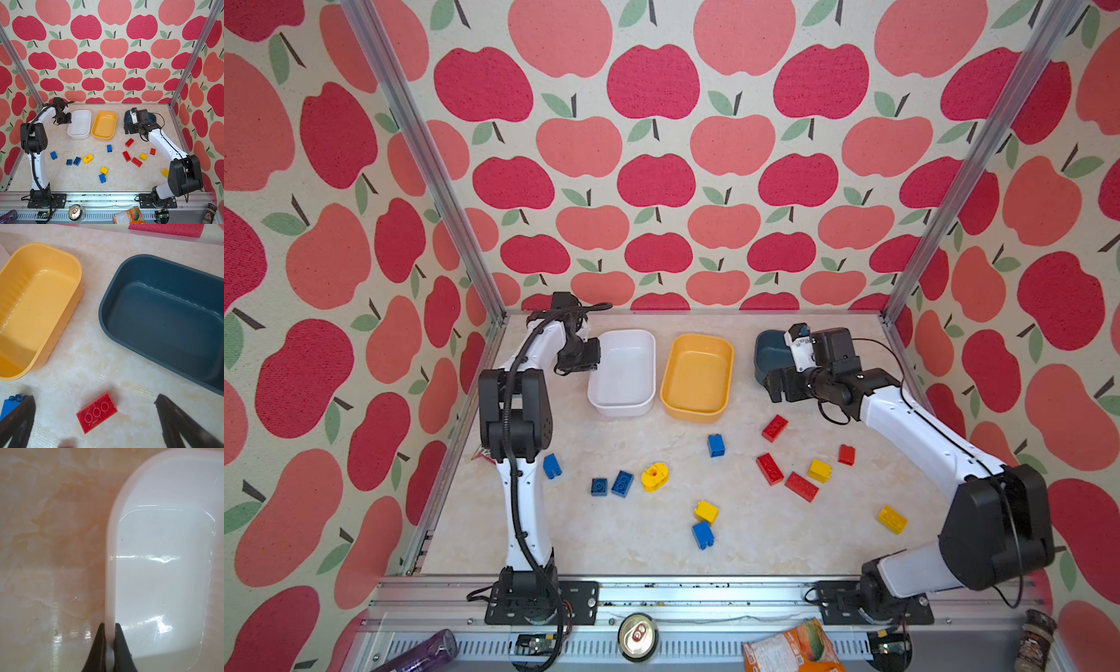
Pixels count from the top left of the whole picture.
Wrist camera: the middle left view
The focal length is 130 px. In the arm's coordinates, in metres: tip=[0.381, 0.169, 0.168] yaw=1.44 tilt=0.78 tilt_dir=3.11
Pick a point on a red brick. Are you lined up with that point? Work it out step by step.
Red brick: pixel (97, 413)
Where the gripper would land if lowered vertically: (102, 385)
Offset right in the image ≈ -0.011 m
Offset up in the image ≈ -0.040 m
Image right, in the arm's axes = (cos(yaw), sin(yaw)) = (cos(1.44), sin(1.44)) = (0.130, 0.991)
Image up, in the arm's axes = (-sin(yaw), cos(yaw)) = (-0.991, 0.130)
Move = offset right × image right + offset up × image up = -0.011 × (0.130, 0.991) + (-0.040) × (-0.991, 0.130) = (0.038, -0.016) m
Target = tip + move = (0.381, 0.169) + (0.038, -0.016) = (0.419, 0.153) m
Length of the move = √(0.038² + (-0.016)²) = 0.041 m
Lined up (within 0.02 m)? 0.041 ≥ 0.02, so no
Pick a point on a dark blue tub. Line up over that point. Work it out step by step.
Dark blue tub: pixel (186, 325)
Where the gripper would land if lowered vertically: (102, 385)
Offset right in the image ≈ 0.169 m
Offset up in the image ≈ 0.104 m
Image right, in the arm's axes = (cos(yaw), sin(yaw)) = (cos(1.44), sin(1.44)) = (0.130, 0.991)
Image up, in the arm's axes = (-sin(yaw), cos(yaw)) = (-0.991, 0.130)
Move = offset right × image right + offset up × image up = 0.169 × (0.130, 0.991) + 0.104 × (-0.991, 0.130) = (-0.081, 0.181) m
Target = tip + move = (0.381, 0.169) + (-0.081, 0.181) = (0.300, 0.350) m
Length of the move = √((-0.081)² + 0.181²) = 0.198 m
Lined up before moving (within 0.02 m)? 0.198 ≥ 0.02, so no
